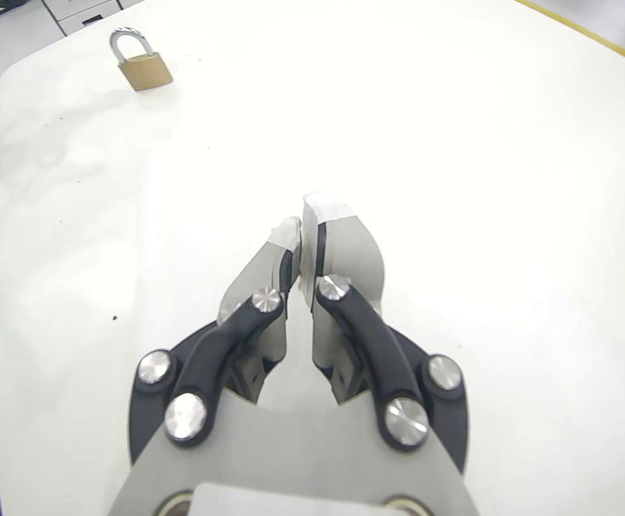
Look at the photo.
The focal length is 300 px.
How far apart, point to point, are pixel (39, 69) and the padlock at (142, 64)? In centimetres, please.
A string stretched from pixel (39, 69) to the padlock at (142, 64) would measure 21cm.
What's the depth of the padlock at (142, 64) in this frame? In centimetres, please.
The depth at the padlock at (142, 64) is 26cm.
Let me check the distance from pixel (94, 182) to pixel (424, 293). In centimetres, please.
A string stretched from pixel (94, 182) to pixel (424, 293) would measure 27cm.
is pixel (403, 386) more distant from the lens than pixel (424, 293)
no
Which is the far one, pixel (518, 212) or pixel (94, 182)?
Measured from the camera, the farther of pixel (518, 212) and pixel (94, 182) is pixel (94, 182).
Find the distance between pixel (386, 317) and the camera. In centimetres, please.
The distance from the camera to pixel (386, 317) is 18cm.
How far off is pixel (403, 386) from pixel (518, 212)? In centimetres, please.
The segment joining pixel (518, 212) and pixel (403, 386) has a length of 18cm.
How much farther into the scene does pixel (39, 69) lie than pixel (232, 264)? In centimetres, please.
Measured from the camera, pixel (39, 69) sits behind pixel (232, 264) by 13cm.
